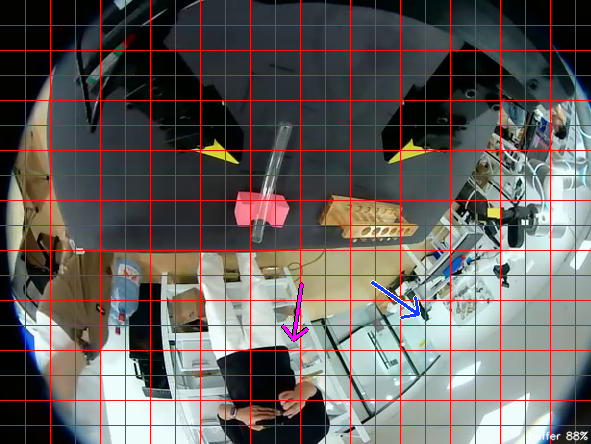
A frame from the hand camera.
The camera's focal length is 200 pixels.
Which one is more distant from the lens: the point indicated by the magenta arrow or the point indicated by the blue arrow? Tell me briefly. That's the point indicated by the blue arrow.
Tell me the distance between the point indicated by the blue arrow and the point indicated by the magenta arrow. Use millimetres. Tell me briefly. ~3718 millimeters
